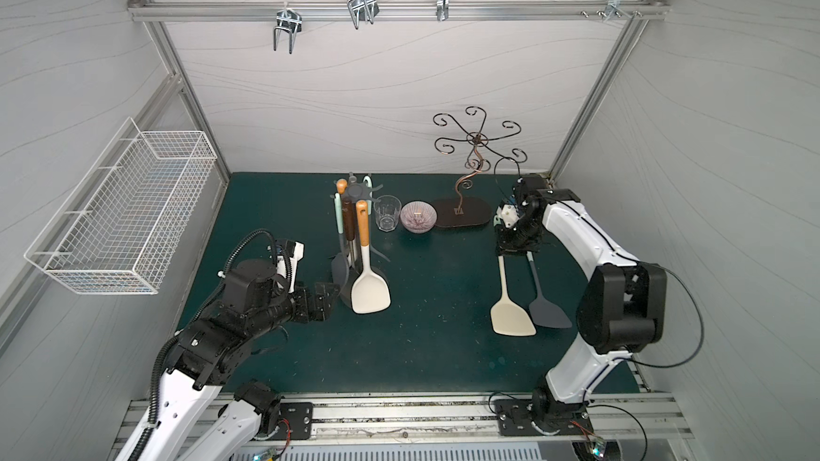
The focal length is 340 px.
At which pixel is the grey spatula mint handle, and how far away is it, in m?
(540, 307), 0.922 m
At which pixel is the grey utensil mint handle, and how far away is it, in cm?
(340, 261), 88.5 cm
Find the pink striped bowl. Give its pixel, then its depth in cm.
(418, 216), 110.1 cm
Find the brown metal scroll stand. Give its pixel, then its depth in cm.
(459, 211), 111.1 cm
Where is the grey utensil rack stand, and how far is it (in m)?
(357, 191), 0.648 m
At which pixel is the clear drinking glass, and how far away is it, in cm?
(386, 207), 108.5 cm
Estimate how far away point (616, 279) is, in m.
0.479
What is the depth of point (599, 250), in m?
0.530
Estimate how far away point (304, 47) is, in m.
0.894
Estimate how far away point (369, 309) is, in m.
0.831
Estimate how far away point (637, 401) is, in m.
0.791
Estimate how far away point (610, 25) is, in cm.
88.1
